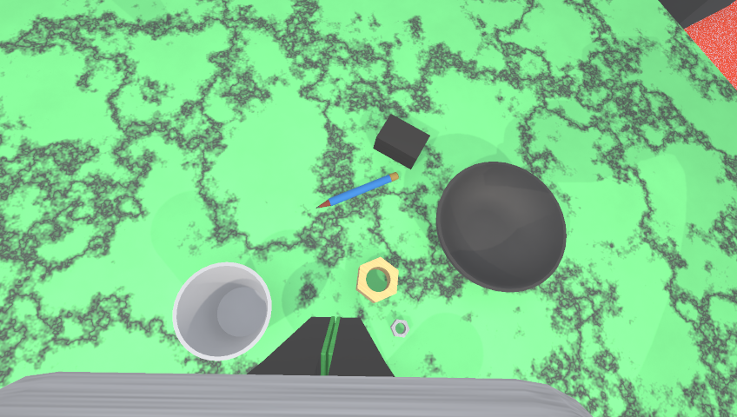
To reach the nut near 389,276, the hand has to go right.
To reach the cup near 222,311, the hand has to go left.
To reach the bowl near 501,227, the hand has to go right.
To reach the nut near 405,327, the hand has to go right.
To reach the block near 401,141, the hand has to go right.
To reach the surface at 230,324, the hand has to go left.
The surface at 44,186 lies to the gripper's left.
